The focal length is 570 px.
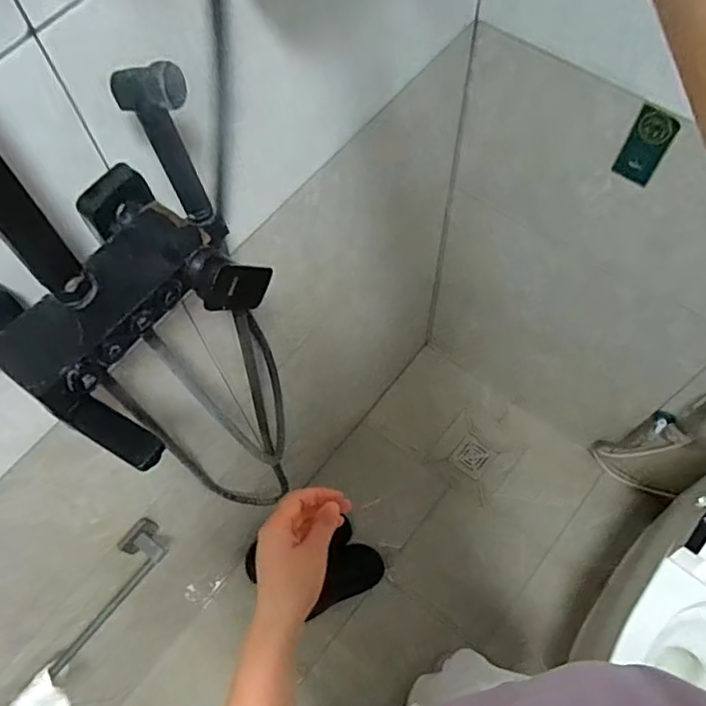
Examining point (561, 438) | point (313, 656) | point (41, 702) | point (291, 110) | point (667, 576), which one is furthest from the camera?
point (561, 438)

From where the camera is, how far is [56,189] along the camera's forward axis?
488mm

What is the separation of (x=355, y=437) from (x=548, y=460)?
54.1 cm

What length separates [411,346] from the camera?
1591 mm

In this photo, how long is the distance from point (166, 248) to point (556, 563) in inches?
52.21

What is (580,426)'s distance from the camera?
1.475 m

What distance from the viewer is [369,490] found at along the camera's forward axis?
1571 millimetres

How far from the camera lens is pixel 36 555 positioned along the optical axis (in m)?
0.716

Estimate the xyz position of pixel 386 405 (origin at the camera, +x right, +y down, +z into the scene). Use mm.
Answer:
(102, 164, 1608)

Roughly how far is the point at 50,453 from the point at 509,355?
112.6 centimetres

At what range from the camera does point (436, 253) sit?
1363 millimetres

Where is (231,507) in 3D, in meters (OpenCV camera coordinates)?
(-0.234, 0.308, 1.068)

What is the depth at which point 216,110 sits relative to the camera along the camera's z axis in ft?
1.774

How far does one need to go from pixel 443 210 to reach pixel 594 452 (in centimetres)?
75.7

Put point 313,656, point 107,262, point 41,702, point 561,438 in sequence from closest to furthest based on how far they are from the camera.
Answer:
point 107,262 → point 41,702 → point 313,656 → point 561,438

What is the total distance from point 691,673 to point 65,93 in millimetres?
1424

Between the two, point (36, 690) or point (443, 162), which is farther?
point (443, 162)

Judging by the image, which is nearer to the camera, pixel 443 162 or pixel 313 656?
pixel 443 162

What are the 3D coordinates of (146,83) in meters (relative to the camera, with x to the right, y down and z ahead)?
(-0.138, -0.175, 0.425)

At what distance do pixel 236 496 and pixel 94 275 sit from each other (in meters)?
0.677

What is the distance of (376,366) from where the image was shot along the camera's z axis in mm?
1537

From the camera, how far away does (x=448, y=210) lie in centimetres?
124.5

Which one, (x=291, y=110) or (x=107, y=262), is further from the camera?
(x=291, y=110)
